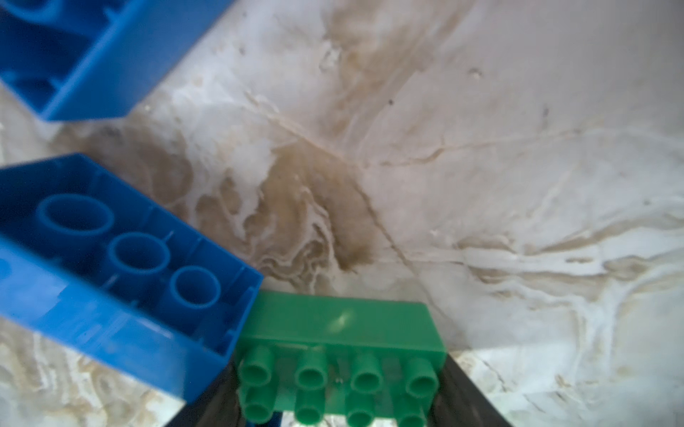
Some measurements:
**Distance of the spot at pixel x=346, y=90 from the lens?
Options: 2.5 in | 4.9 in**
2.5 in

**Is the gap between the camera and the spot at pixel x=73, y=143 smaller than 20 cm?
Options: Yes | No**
Yes

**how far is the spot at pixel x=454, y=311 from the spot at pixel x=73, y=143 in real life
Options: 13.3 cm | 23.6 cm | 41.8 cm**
13.3 cm

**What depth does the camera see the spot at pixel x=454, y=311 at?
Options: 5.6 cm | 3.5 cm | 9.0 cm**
9.0 cm

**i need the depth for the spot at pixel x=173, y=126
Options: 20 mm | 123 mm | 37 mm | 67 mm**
67 mm

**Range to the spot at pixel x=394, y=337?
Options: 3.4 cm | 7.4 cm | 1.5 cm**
7.4 cm

